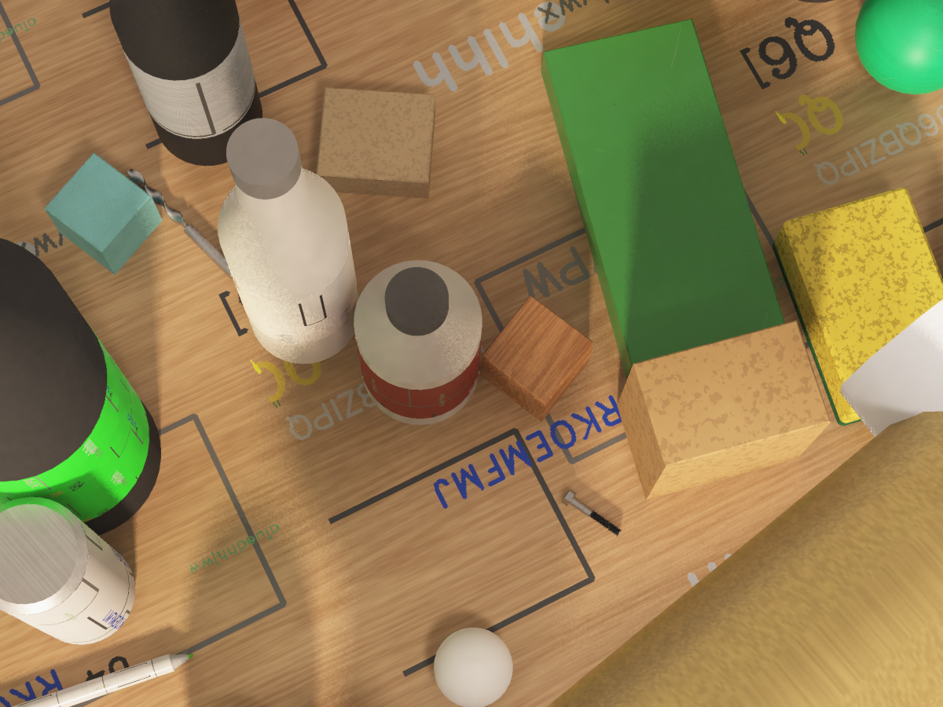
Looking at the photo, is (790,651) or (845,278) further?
(845,278)

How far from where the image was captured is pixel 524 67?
3.292ft

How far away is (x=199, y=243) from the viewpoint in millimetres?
967

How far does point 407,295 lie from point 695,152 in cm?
21.4

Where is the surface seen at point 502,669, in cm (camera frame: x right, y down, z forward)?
(1.5, 15.6, 88.2)

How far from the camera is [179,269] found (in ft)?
3.181

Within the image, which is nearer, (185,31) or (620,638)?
(185,31)

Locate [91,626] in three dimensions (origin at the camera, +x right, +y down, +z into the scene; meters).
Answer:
(-0.185, 0.133, 0.868)

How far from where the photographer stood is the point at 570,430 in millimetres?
949

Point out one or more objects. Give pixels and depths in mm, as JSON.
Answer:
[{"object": "ball", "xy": [473, 667], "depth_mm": 876}, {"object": "box", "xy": [376, 142], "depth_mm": 963}]

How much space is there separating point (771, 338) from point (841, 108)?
193 millimetres

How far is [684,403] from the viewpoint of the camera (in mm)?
863

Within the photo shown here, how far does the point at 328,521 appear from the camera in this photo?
3.065 feet

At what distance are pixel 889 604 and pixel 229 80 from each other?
1.723ft

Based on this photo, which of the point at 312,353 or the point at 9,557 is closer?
the point at 9,557

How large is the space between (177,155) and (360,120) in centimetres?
10.5

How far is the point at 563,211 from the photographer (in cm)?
98.1

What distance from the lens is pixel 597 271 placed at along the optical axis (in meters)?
0.968
